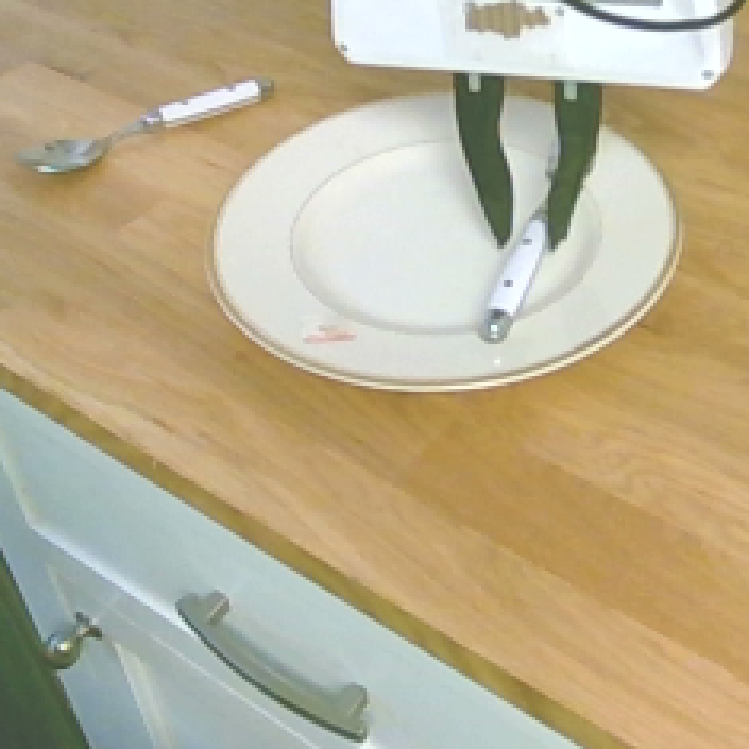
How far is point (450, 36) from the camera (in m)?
0.61
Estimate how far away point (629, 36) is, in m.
0.58
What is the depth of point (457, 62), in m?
0.62
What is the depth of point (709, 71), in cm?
57.9
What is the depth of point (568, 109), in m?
0.62
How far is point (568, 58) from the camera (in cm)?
59.8
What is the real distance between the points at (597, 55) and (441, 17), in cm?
7.9
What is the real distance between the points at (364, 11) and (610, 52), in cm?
12.6
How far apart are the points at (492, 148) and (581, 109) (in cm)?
5.4
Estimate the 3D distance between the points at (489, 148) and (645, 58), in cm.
10.1
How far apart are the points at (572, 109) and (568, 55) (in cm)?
3.1
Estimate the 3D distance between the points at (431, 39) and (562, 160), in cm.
8.8
